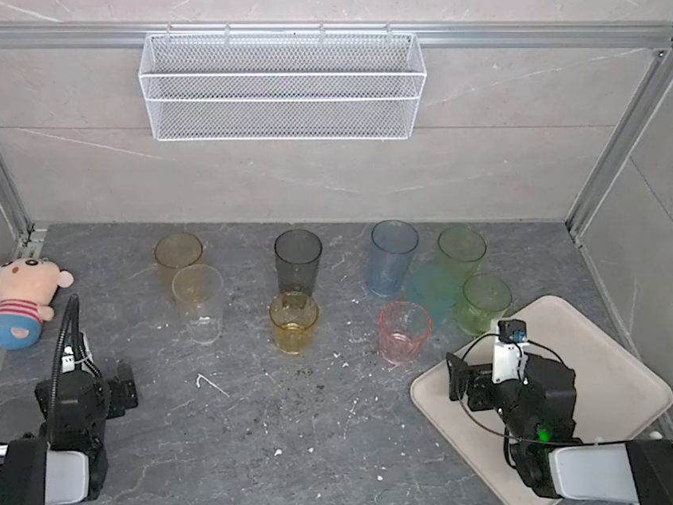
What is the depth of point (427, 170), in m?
1.179
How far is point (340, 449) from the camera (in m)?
0.922
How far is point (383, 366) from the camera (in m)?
1.018
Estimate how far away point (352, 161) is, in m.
1.167
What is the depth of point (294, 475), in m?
0.893
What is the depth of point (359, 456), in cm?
91.3
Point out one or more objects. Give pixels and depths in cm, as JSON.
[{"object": "blue glass", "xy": [393, 242], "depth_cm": 102.3}, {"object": "clear transparent glass", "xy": [196, 288], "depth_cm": 102.8}, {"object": "dark grey smoked glass", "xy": [297, 252], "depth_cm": 100.2}, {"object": "tall green glass", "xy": [465, 253], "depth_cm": 100.3}, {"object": "pink glass", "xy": [402, 329], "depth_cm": 106.1}, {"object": "teal glass", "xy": [435, 285], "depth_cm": 104.8}]
